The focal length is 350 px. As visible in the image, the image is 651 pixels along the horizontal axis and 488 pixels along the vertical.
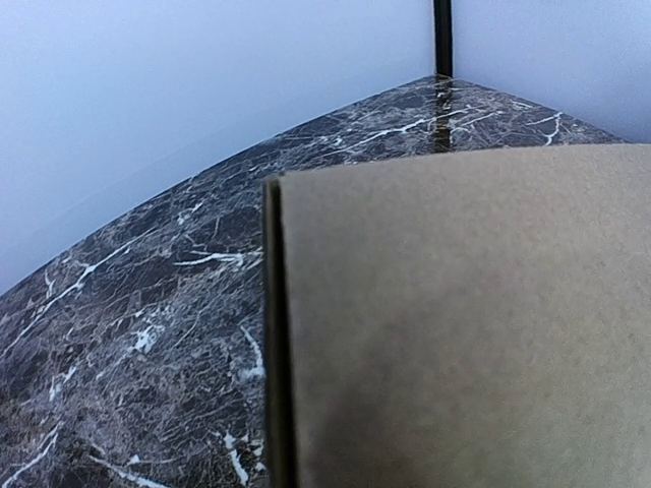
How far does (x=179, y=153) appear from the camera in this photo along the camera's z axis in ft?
1.601

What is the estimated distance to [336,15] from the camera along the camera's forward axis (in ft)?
1.698

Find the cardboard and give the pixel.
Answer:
[468,325]

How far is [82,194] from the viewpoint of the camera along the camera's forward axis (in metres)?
0.423

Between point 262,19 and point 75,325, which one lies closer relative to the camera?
point 75,325

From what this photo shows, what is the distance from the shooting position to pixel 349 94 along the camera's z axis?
2.021 ft

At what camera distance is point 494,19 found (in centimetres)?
55.3

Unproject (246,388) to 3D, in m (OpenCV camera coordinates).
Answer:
(-0.051, 0.105, 0.237)

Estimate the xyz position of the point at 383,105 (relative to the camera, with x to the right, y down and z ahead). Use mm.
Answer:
(118, -245, 570)

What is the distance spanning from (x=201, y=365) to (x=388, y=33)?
65.9 centimetres

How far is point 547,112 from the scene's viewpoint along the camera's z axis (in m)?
0.489

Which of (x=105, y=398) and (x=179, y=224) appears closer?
(x=105, y=398)

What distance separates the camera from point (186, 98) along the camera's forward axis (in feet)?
1.487

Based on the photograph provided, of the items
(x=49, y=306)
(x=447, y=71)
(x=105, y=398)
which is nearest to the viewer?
(x=105, y=398)

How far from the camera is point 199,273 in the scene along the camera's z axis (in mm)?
333

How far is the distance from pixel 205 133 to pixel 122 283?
269 mm

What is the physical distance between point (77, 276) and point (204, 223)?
0.598 feet

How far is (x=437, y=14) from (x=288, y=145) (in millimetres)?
499
